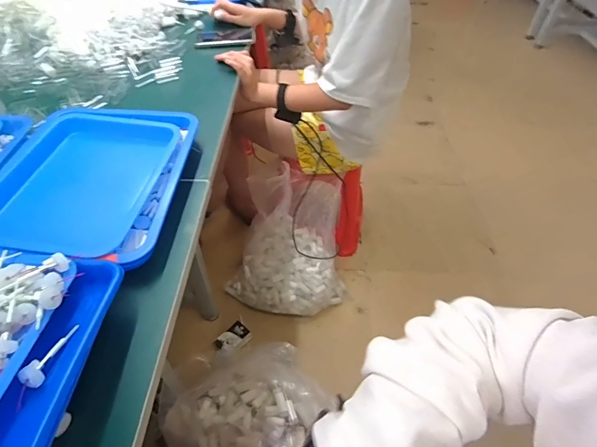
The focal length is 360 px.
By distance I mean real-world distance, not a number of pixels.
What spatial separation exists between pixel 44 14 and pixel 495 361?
1.205m

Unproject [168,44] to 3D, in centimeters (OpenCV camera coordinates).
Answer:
(-32.4, -44.7, 89.4)

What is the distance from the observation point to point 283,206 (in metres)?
1.078

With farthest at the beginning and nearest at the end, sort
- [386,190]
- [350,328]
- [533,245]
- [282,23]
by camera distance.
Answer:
[386,190], [533,245], [350,328], [282,23]

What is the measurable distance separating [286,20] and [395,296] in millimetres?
959

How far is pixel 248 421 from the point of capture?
0.779 meters

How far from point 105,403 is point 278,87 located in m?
0.740

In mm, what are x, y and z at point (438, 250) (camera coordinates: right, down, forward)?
(754, 147, 1997)

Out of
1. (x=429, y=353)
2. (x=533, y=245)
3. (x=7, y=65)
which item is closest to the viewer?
(x=429, y=353)

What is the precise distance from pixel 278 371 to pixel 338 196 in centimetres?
56.9

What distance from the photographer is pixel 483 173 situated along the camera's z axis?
2127 mm

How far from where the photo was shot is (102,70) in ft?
2.556

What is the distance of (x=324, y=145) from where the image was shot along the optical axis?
103.4cm

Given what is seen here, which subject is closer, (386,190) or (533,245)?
(533,245)

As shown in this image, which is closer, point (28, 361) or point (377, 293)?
point (28, 361)

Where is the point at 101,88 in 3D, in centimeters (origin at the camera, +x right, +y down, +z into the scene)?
(-41.6, -28.6, 74.8)

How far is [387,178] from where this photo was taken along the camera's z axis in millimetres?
2064

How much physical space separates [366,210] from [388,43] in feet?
4.543

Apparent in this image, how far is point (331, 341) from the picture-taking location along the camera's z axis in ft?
3.857

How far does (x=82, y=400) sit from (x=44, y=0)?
42.08 inches

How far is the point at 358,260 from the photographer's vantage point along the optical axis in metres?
1.373

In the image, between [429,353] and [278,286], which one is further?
[278,286]

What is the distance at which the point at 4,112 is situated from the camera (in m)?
0.665
